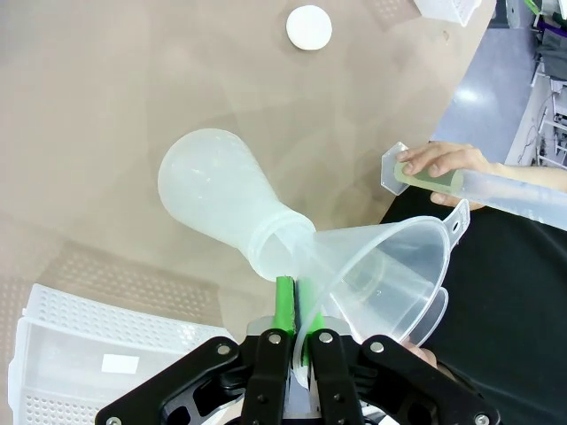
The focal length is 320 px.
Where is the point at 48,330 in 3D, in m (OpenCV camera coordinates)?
(-0.279, 0.132, 0.288)

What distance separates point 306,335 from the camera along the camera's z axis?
0.115 m

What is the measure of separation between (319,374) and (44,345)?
1.253 ft

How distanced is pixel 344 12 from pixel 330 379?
39.0 cm

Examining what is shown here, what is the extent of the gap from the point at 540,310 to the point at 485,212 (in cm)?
17.9

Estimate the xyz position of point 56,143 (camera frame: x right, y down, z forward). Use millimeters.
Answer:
(-208, -68, 234)

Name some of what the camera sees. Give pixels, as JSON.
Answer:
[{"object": "clear funnel", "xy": [381, 266]}]

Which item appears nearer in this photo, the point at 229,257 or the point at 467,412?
the point at 467,412

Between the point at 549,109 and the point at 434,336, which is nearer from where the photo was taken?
the point at 434,336

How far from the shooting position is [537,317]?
1.047ft

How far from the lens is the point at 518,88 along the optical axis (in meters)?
2.310

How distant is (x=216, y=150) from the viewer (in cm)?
27.6

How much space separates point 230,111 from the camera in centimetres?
31.6

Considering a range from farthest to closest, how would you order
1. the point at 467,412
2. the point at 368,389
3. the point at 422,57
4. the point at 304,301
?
the point at 422,57 → the point at 304,301 → the point at 368,389 → the point at 467,412

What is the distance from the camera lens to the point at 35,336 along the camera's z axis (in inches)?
11.05

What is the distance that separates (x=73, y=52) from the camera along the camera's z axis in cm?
21.0

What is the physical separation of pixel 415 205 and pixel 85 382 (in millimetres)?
563

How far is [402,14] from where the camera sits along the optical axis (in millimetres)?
373
